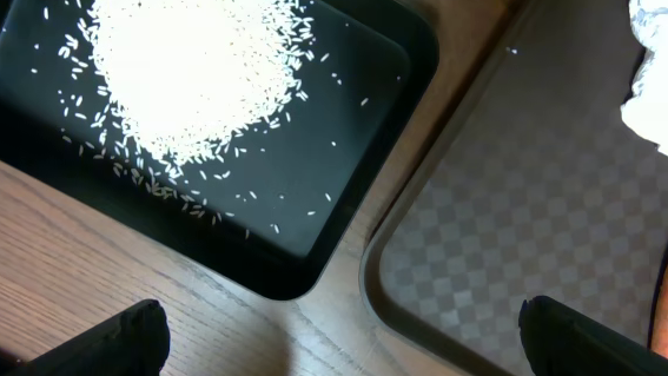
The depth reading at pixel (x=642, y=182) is 0.25 m.
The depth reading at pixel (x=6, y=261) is 0.28 m.
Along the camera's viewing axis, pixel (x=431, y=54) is 0.24 m out.
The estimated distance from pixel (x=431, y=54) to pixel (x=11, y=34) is 0.28 m.
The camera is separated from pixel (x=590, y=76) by 0.24 m.
